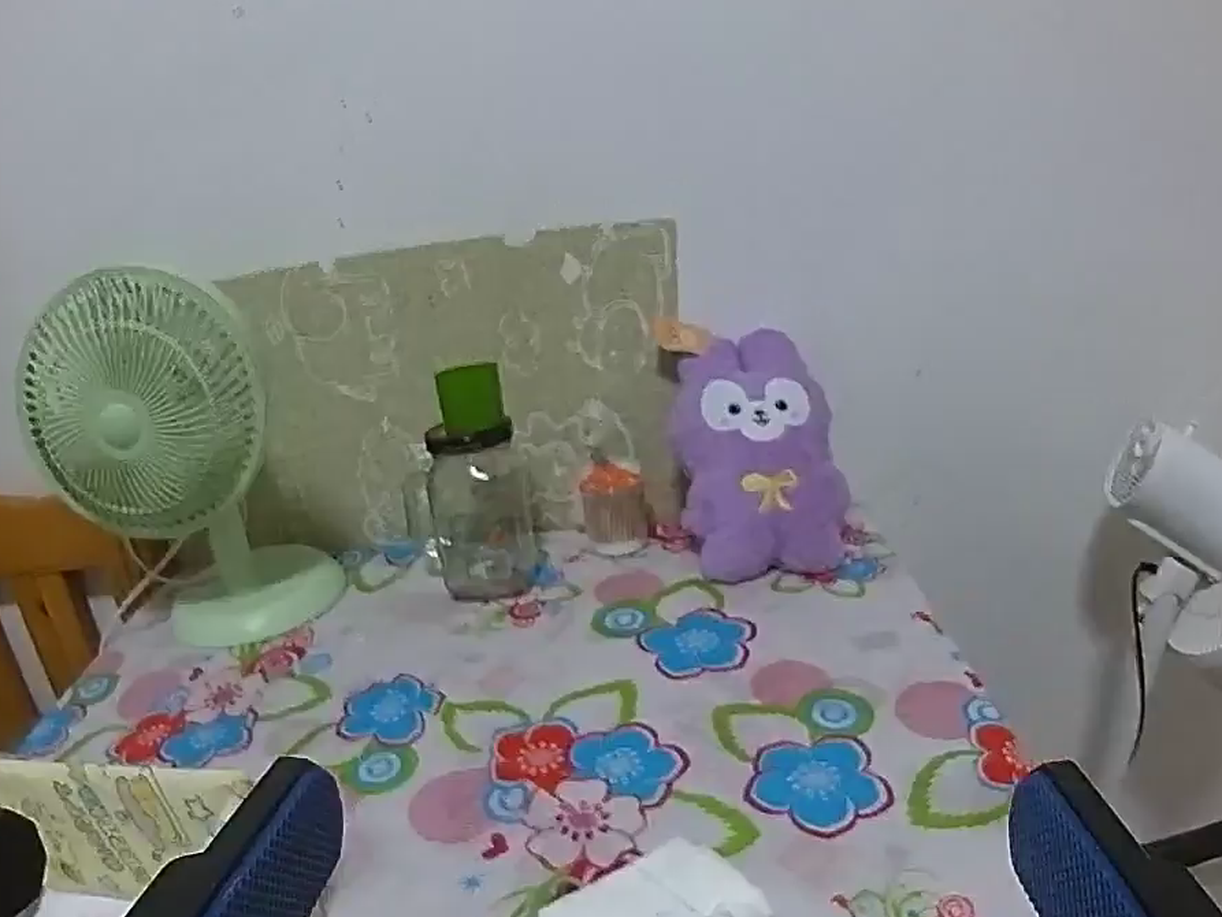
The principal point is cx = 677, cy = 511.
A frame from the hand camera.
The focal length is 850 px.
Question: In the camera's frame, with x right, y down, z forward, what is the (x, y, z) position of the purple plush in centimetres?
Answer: (6.4, -9.2, 68.3)

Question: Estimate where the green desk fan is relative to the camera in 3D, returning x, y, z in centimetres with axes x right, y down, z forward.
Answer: (-37.8, -11.5, 50.0)

